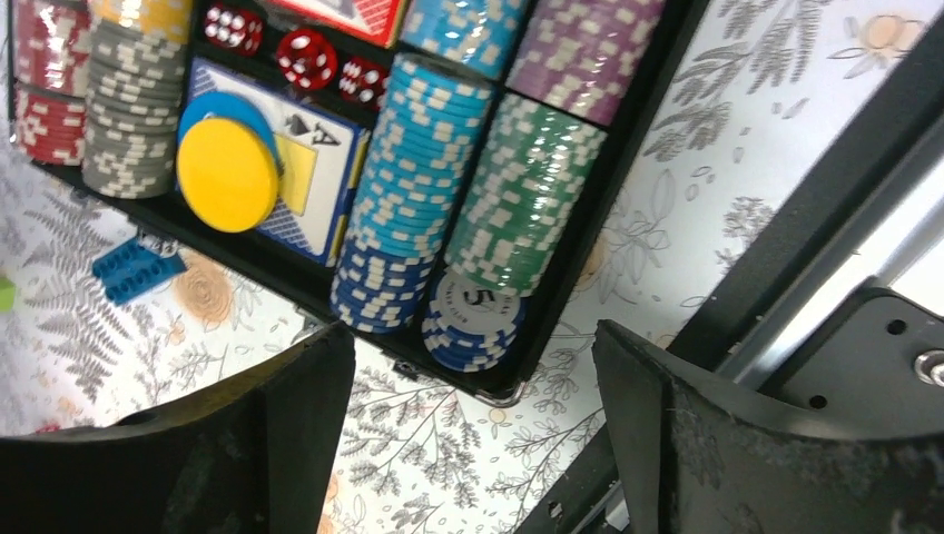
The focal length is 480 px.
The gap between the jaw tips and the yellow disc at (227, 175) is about 138 millimetres.
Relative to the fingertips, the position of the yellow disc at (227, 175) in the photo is higher.
